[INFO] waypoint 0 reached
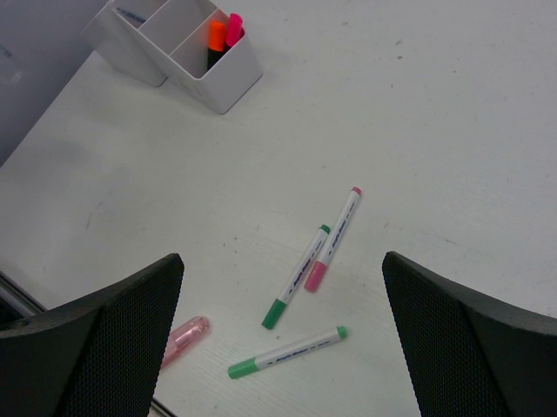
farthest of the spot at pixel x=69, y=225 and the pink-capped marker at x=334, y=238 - the spot at pixel x=69, y=225
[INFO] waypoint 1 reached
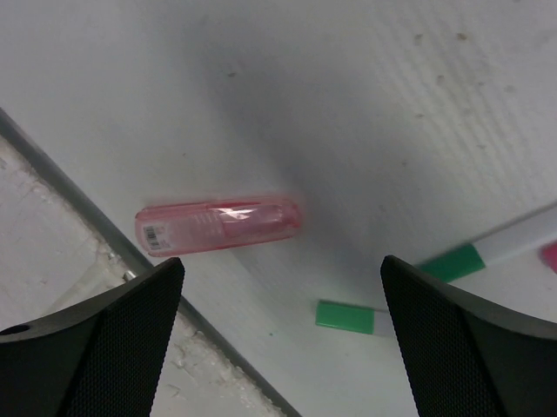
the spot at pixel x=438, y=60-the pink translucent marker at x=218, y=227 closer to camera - the spot at pixel x=438, y=60
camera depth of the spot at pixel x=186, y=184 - 171 mm
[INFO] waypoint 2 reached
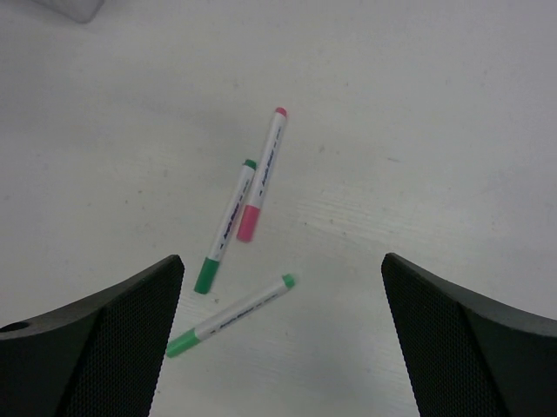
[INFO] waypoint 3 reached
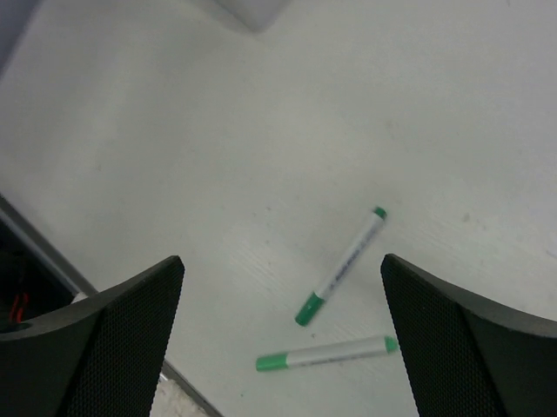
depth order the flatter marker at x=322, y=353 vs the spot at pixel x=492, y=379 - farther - the flatter marker at x=322, y=353
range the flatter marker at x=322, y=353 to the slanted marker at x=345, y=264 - 78 mm
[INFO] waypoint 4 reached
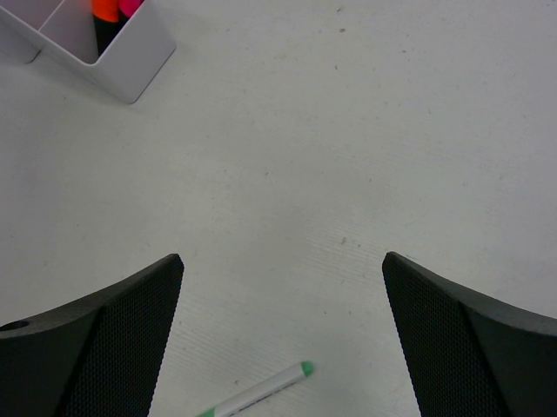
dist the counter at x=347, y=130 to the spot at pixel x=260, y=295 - 184 mm
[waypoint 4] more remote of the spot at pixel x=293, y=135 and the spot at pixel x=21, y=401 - the spot at pixel x=293, y=135
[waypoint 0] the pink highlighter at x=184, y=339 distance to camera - 358 mm
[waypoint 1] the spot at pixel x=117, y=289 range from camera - 100 mm
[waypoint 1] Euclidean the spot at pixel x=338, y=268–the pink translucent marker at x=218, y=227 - 64 mm
